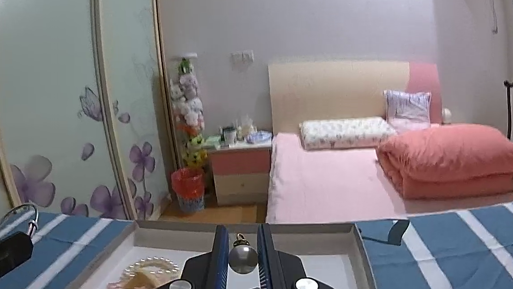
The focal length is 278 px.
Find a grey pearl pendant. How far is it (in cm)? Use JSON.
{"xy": [243, 258], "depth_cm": 12.0}
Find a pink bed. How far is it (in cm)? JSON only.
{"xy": [333, 182], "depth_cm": 128.6}
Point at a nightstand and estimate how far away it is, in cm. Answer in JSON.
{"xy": [239, 173], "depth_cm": 204.4}
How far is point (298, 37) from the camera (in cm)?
200.8
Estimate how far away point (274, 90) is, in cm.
210.7
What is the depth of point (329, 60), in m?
2.020
